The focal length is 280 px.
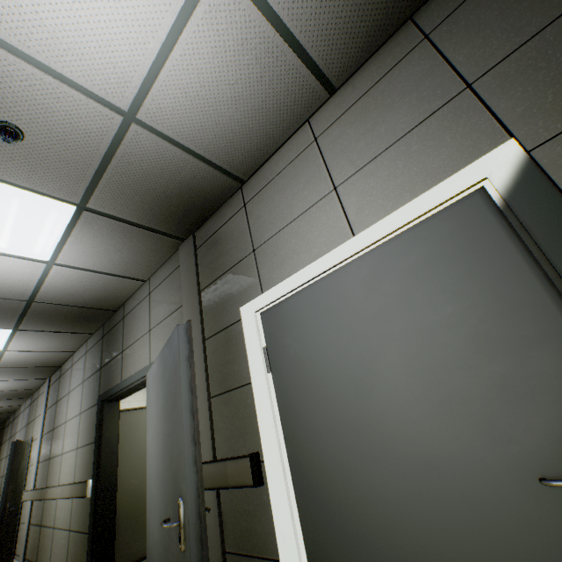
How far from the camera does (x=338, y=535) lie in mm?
1389

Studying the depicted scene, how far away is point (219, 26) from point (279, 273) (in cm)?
146

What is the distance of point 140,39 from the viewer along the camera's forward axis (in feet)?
4.95

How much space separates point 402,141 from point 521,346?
3.85 ft

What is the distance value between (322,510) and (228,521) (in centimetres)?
84

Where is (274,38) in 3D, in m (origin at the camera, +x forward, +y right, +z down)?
(1.63, -0.04, -1.41)

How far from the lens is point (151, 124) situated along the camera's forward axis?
6.28 ft

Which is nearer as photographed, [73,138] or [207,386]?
[73,138]

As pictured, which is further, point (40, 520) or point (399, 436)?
point (40, 520)

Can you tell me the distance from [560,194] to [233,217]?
7.07ft

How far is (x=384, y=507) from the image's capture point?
1.28m

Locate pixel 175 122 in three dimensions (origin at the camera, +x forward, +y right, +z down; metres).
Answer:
(1.94, -0.73, -1.09)

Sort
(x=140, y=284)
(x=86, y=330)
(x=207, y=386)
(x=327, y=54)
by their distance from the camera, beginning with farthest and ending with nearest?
(x=86, y=330)
(x=140, y=284)
(x=207, y=386)
(x=327, y=54)

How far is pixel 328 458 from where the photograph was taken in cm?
150

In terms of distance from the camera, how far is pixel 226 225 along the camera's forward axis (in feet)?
8.64

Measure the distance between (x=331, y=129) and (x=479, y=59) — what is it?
856mm

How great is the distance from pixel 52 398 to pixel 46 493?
185 cm

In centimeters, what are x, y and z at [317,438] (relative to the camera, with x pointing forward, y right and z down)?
(157, 20, 88)

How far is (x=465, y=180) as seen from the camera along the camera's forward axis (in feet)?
4.26

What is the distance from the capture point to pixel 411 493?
3.99 ft

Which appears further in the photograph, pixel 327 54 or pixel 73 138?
pixel 73 138

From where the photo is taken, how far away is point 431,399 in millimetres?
1231

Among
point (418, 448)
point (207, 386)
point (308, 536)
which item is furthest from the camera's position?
point (207, 386)
